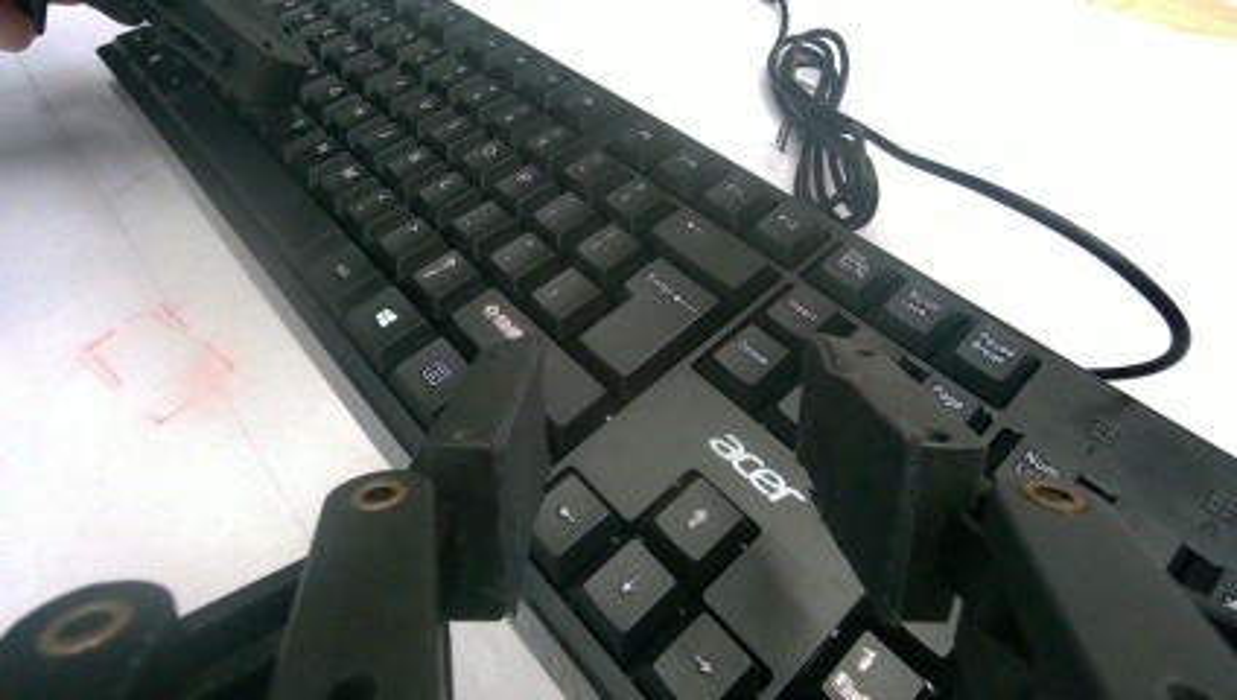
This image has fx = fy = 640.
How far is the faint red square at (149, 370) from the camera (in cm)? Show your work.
Real span ≈ 2.5 cm
Opposite edges: (125, 402), (183, 329)
Apparent span = √((183 − 125)² + (402 − 329)²) = 93 px
Depth = focal length × real span / apparent span = 640 × 2.5 / 93 = 17.2 cm
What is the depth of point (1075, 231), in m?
0.135
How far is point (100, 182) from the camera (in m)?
0.232
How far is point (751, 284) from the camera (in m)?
0.163
